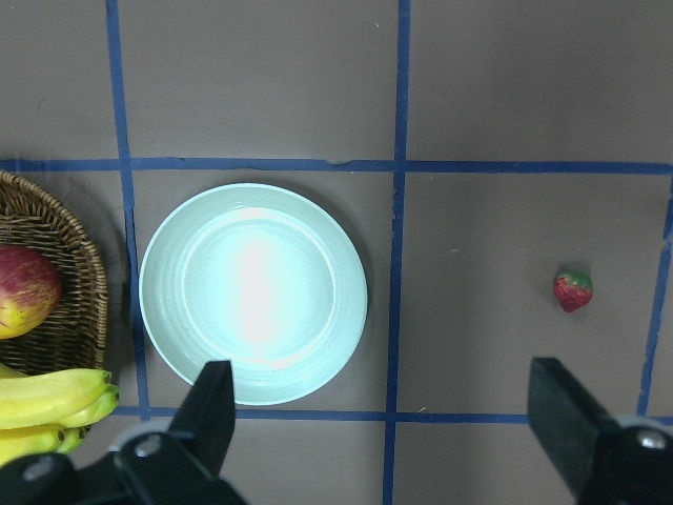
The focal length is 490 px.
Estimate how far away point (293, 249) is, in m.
0.433
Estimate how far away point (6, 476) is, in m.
0.090
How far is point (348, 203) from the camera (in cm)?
43.2
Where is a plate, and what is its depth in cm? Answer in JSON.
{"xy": [253, 281], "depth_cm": 44.0}
